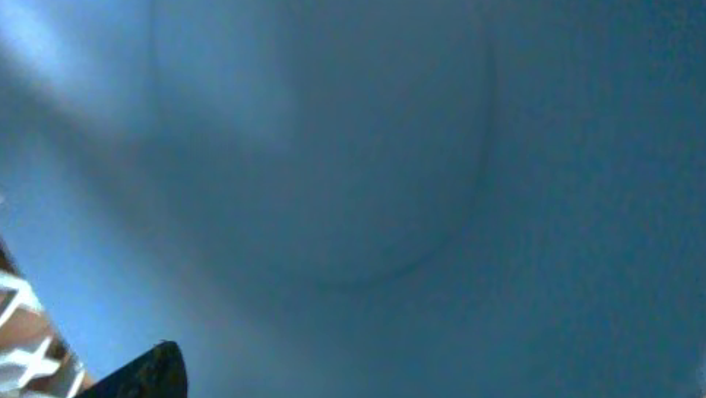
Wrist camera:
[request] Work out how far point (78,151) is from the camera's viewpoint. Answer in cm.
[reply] 16.1cm from the camera.
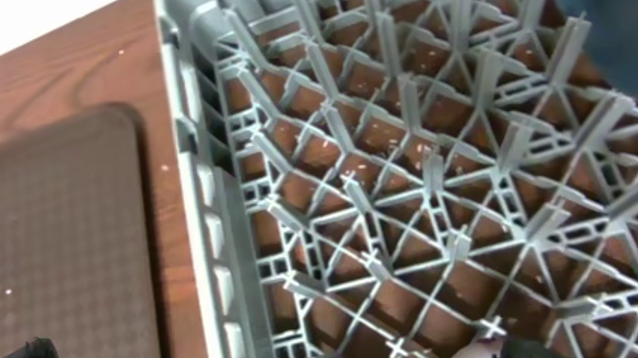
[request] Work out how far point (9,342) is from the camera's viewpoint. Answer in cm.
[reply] 43.5cm from the camera.
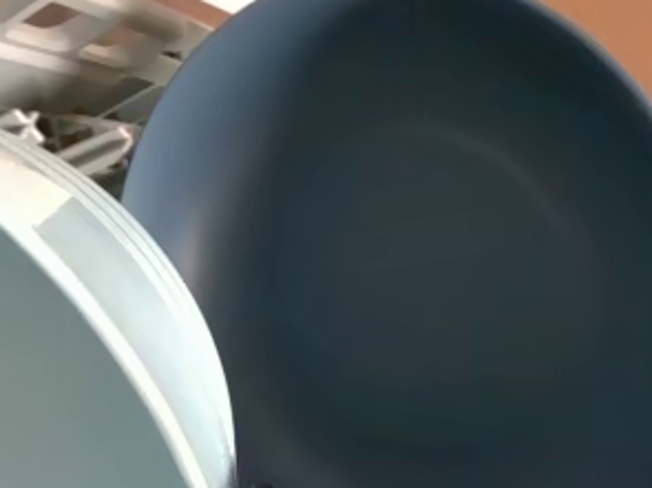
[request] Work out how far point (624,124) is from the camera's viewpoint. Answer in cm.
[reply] 18.4cm from the camera.
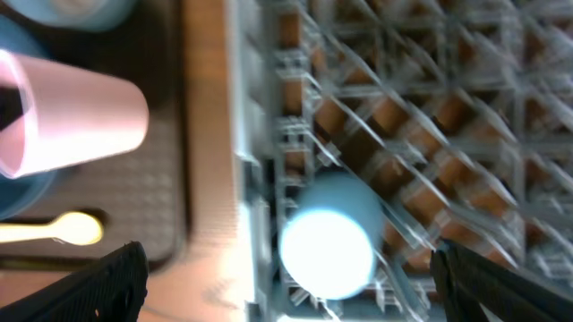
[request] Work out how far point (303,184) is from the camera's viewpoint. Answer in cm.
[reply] 26.9cm from the camera.
